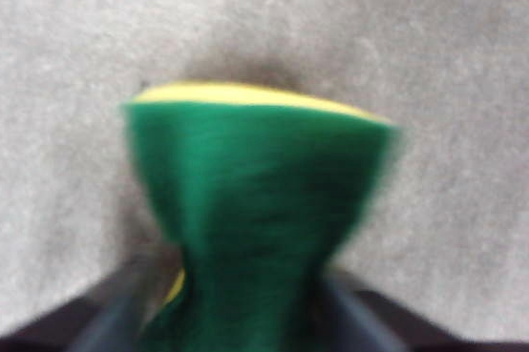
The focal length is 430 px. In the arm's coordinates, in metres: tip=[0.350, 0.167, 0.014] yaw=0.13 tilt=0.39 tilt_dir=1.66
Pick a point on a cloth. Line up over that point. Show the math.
Cloth: pixel (257, 234)
Spot straight below the gripper: (230, 255)
Gap right in the image: about 0.006 m
Gap up in the image: about 0.009 m
Image right, in the arm's axes = (cos(yaw), sin(yaw)) = (cos(0.13), sin(0.13)) = (0.992, 0.130)
Image up, in the arm's axes = (-sin(yaw), cos(yaw)) = (-0.130, 0.992)
Move = gap right * image right + gap up * image up = 0.006 * (0.992, 0.130) + 0.009 * (-0.130, 0.992) = (0.005, 0.010) m
Target = tip + move = (0.350, 0.167) + (0.005, 0.010) = (0.355, 0.177) m
Length of the move = sqrt(0.005^2 + 0.010^2) = 0.011 m
Lined up before moving (within 0.02 m)? 0.011 < 0.02, so yes
